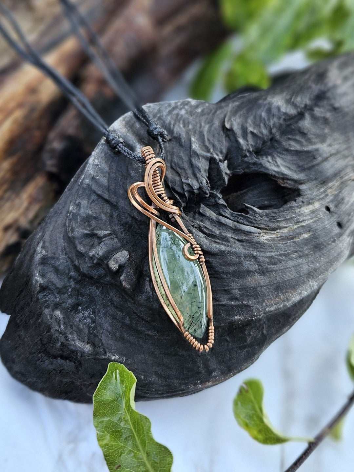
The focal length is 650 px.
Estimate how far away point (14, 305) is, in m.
0.174
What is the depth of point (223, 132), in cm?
18.4
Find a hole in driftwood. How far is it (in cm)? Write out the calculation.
Pixel: (257, 192)
Edge pixels: (221, 191), (299, 194)
Span in the image = sqrt((299 - 221)^2 + (194 - 191)^2) = 78 px
Actual span ≈ 2.2 cm
Distance = focal length * actual span / span in the image = 650 * 2.2 / 78 = 18.3 cm
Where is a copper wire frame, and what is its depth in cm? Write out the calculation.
Pixel: (174, 212)
Edge pixels: (142, 148), (201, 351)
Span in the image = sqrt((201 - 142)^2 + (351 - 148)^2) = 211 px
Actual span ≈ 5.6 cm
Distance = focal length * actual span / span in the image = 650 * 5.6 / 211 = 17.3 cm
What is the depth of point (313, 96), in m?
0.190
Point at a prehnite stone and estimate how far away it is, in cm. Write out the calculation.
Pixel: (182, 281)
Edge pixels: (159, 224), (201, 336)
Span in the image = sqrt((201 - 159)^2 + (336 - 224)^2) = 120 px
Actual span ≈ 3.2 cm
Distance = focal length * actual span / span in the image = 650 * 3.2 / 120 = 17.3 cm
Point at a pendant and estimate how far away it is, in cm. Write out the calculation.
Pixel: (174, 259)
Edge pixels: (142, 148), (203, 349)
Span in the image = sqrt((203 - 142)^2 + (349 - 148)^2) = 210 px
Actual span ≈ 5.6 cm
Distance = focal length * actual span / span in the image = 650 * 5.6 / 210 = 17.3 cm
